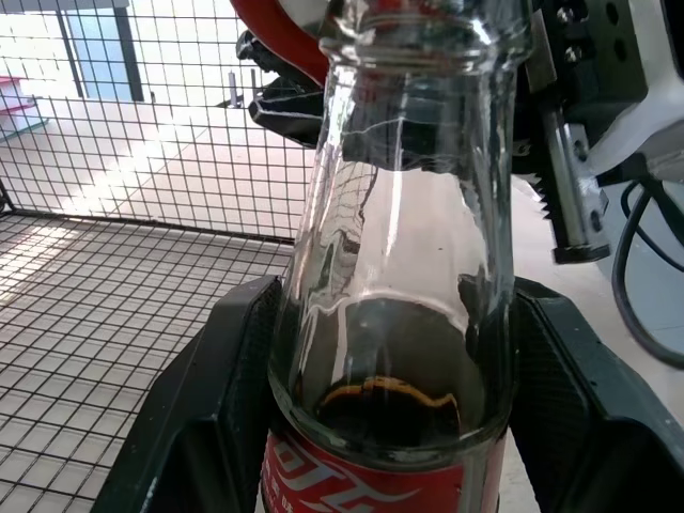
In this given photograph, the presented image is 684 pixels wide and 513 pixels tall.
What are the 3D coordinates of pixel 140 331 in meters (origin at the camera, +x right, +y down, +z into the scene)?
(-0.115, 0.043, 0.241)

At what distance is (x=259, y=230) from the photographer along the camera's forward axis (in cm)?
33.3

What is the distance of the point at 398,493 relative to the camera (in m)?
0.066

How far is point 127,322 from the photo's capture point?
24.8 centimetres

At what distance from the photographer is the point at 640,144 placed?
13.1cm

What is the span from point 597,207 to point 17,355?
0.273 m

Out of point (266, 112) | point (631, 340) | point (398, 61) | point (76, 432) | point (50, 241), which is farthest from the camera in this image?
point (50, 241)

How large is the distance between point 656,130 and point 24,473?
0.844ft

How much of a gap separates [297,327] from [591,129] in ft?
0.324

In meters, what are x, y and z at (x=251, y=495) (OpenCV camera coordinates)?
(-0.015, 0.039, 0.069)

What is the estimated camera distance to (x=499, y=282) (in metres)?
0.072

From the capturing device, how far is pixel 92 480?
0.171 meters

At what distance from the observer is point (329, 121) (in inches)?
2.91

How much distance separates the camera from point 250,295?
3.14 inches

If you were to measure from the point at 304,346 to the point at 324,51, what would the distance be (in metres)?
0.049

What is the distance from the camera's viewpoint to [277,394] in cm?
7.2

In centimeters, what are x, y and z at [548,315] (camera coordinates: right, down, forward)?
(3.6, 1.0, 7.3)

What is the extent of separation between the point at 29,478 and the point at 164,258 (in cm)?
16.0

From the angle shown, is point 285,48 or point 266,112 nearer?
point 285,48

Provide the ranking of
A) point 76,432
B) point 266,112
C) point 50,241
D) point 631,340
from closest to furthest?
1. point 266,112
2. point 76,432
3. point 631,340
4. point 50,241

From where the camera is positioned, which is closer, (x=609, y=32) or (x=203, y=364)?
(x=203, y=364)

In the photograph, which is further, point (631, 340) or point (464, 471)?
point (631, 340)

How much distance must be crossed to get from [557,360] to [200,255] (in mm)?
277
